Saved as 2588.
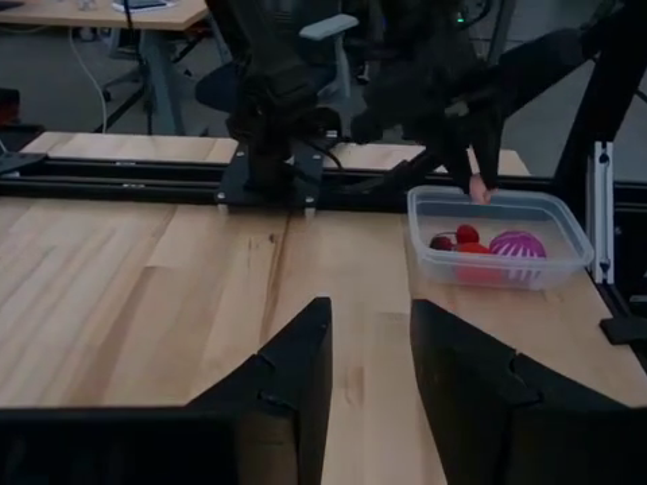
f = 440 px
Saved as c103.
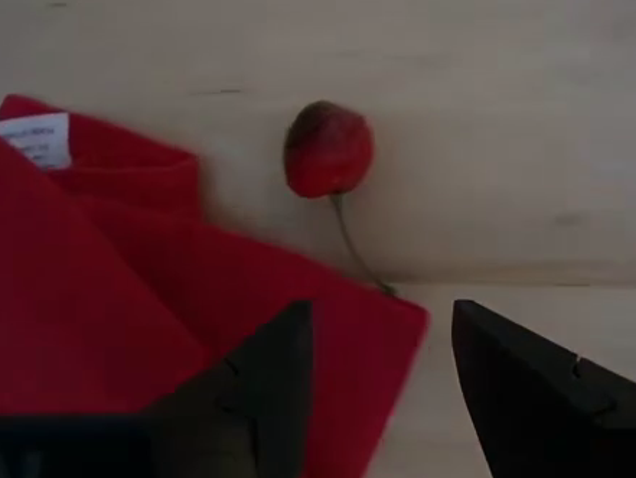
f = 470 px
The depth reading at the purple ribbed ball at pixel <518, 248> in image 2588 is 43.1 centimeters.
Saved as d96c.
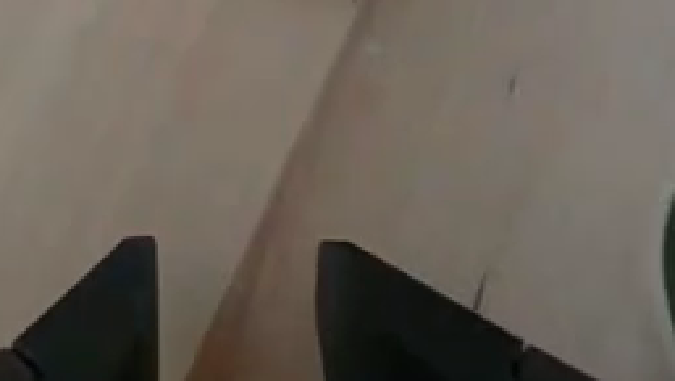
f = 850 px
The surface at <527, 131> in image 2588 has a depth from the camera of 248.5 centimeters.
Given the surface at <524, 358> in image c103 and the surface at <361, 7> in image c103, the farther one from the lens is the surface at <361, 7> in image c103.
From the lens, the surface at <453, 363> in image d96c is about 7.5 centimeters away.
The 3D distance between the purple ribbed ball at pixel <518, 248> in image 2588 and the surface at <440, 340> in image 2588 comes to 39.1 centimeters.
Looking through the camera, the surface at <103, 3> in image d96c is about 13.6 centimeters away.
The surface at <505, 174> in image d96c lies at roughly 12.8 centimeters from the camera.
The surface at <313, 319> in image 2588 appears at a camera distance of 9.1 centimeters.
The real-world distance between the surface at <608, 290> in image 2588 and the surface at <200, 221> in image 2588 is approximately 46.3 centimeters.
